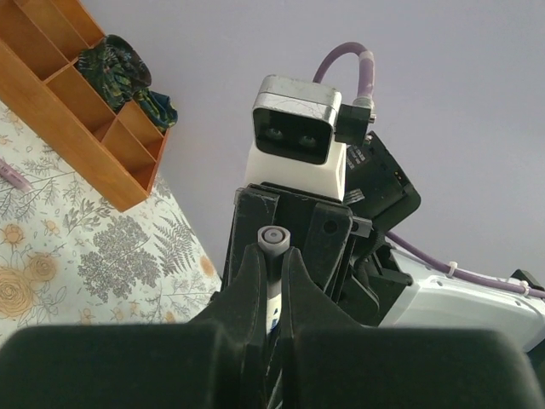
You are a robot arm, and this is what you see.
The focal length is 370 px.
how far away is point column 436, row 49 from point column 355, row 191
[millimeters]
502
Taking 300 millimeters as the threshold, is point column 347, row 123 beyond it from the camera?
no
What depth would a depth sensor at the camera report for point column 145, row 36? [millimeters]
698
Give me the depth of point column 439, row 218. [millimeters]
679
